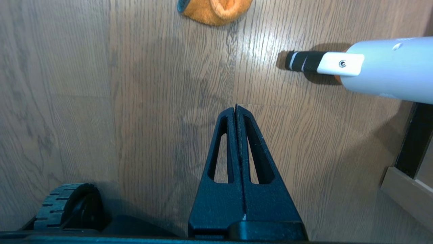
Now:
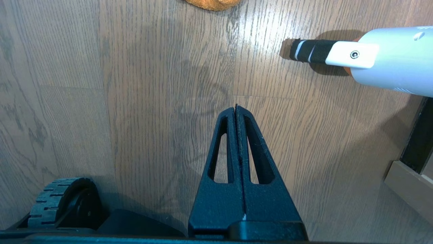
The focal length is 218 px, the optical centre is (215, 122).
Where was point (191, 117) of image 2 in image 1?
[192, 124]
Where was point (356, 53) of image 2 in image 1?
[343, 62]
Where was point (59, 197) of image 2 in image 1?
[65, 200]
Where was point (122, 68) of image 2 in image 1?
[129, 78]
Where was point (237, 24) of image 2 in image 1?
[236, 38]
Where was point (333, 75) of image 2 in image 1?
[326, 85]
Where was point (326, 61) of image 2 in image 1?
[318, 70]
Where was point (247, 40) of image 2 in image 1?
[245, 52]
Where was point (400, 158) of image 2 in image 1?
[394, 164]
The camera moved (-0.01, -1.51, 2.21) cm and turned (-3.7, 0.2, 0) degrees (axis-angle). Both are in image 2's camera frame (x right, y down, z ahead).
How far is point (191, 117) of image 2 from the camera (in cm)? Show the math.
Same point in image 1: (192, 124)
Lens distortion: small
With the camera's turn undone = (192, 124) rotated by (3.7, -0.2, 0) degrees = (191, 110)
Parallax in y = 110 - 117 = -7 px, too small to triangulate
Depth by eye ≈ 44.2 cm
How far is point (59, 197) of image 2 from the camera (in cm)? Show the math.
Same point in image 1: (65, 200)
Lens distortion: small
With the camera's turn undone = (65, 200) rotated by (3.7, -0.2, 0) degrees = (67, 185)
Parallax in y = 185 - 197 = -12 px
Pixels from centre = 185 - 122 = 63 px
Depth = (focal length · move down - pixels from centre · move ahead) / parallax = (218 · (-1.51) - 63 · 2.21) / (-12) = (-329.18 - 139.23) / (-12) = -468.41 / (-12) = 39.0 cm
